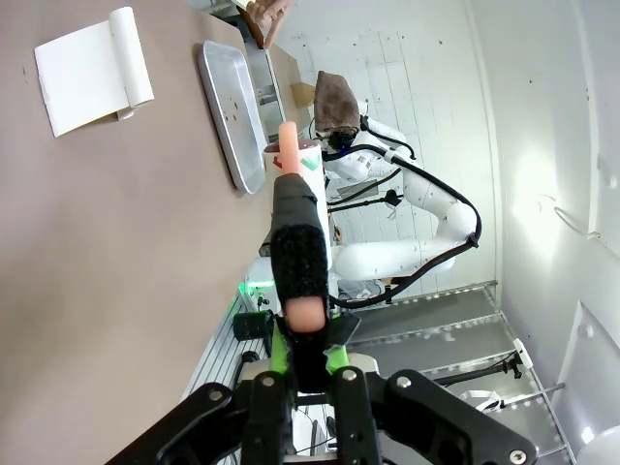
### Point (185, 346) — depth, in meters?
0.455 m.

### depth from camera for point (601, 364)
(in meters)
2.089 m.

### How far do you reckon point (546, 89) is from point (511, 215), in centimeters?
152.3 cm.

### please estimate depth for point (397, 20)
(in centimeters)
317.6 cm.

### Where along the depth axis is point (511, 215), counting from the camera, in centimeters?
342.9 cm.

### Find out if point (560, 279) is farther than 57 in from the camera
Yes.

